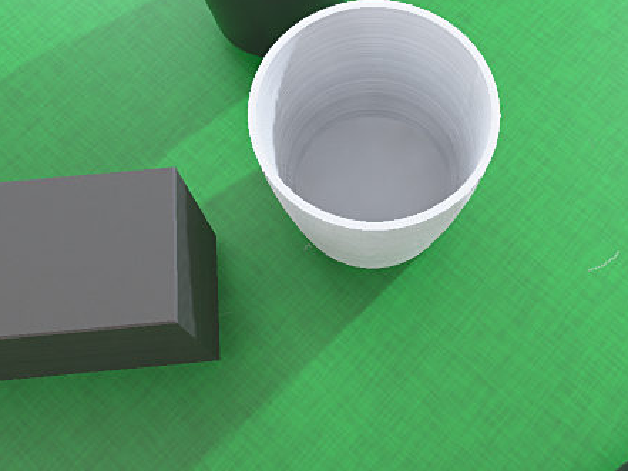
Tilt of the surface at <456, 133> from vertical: 7°
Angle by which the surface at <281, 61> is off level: 87°
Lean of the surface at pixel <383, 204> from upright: 90°
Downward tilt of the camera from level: 74°
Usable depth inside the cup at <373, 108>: 8 centimetres
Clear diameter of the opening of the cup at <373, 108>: 8 centimetres
